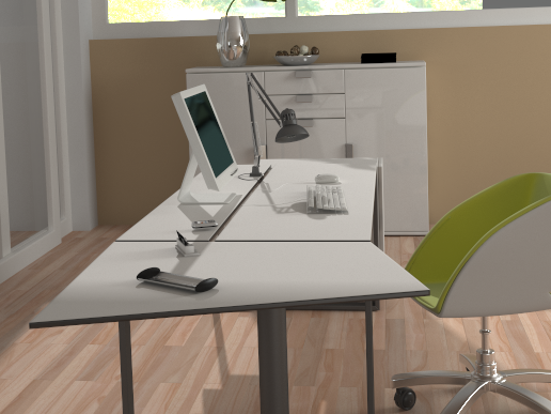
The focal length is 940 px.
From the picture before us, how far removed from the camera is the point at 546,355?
153 inches

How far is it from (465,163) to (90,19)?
2.74m

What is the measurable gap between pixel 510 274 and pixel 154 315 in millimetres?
1298

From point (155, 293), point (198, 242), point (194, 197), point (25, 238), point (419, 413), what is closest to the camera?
point (155, 293)

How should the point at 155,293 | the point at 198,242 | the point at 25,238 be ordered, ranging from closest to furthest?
the point at 155,293, the point at 198,242, the point at 25,238

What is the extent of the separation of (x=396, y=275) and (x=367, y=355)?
1.80ft

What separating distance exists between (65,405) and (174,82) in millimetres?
3294

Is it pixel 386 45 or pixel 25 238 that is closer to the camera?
pixel 25 238

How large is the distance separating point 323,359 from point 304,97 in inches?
94.2

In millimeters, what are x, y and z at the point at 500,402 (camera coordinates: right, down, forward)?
(791, 682, 3435)

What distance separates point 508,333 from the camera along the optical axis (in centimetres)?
416

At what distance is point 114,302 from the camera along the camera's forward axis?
231cm

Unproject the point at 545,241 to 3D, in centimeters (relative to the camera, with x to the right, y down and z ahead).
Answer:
(85, 10, 303)

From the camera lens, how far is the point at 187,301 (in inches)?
90.6

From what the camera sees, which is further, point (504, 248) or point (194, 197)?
point (194, 197)

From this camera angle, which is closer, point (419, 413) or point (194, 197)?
point (419, 413)

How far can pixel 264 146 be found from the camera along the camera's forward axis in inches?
236

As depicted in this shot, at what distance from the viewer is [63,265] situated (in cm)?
552

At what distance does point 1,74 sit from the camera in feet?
17.0

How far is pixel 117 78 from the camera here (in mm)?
6426

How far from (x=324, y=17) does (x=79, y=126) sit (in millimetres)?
1817

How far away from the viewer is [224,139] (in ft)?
12.4

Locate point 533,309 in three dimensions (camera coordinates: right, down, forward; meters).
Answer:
(0.82, 0.32, 3.07)
